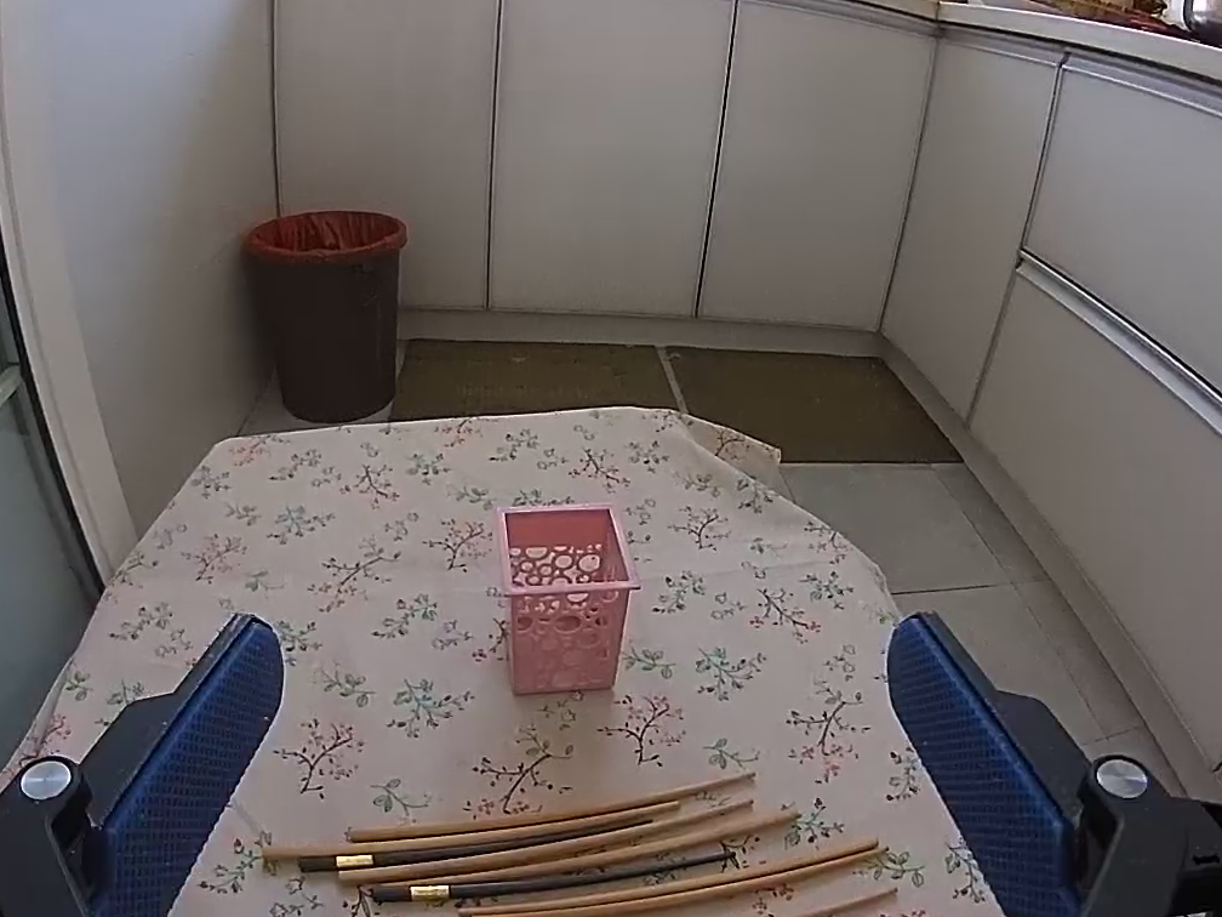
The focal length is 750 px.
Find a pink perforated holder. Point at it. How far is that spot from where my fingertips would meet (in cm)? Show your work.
Where the fingertips would meet: pixel (588, 611), depth ≈ 13.1 cm
Pink perforated holder: pixel (572, 540), depth ≈ 48.0 cm
Ahead = object depth − fingertip depth = 48.0 − 13.1 = 34.9 cm
Right of the fingertips ≈ -1.1 cm
Down from the fingertips ≈ 4.6 cm
Total distance = √(ahead² + right² + down²) = √(34.9² + (-1.1)² + 4.6²) = 35.2 cm
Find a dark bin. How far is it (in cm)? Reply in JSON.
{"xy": [323, 271], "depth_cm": 103.0}
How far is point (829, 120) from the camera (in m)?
1.25
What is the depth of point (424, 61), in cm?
114.5
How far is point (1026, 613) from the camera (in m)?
0.90
